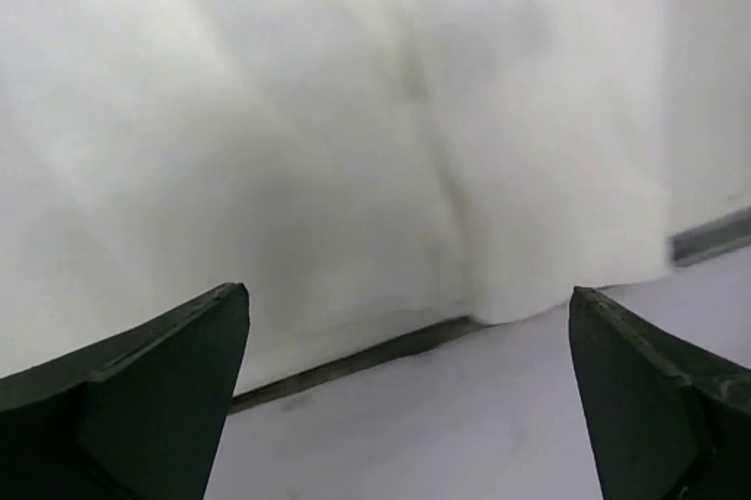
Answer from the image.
Left or right of the gripper: the white fabric at column 255, row 81?
Answer:
I'm going with left.
Give me the depth of the white fabric at column 255, row 81. Report lengths in mm.
Answer:
Somewhere near 204 mm.
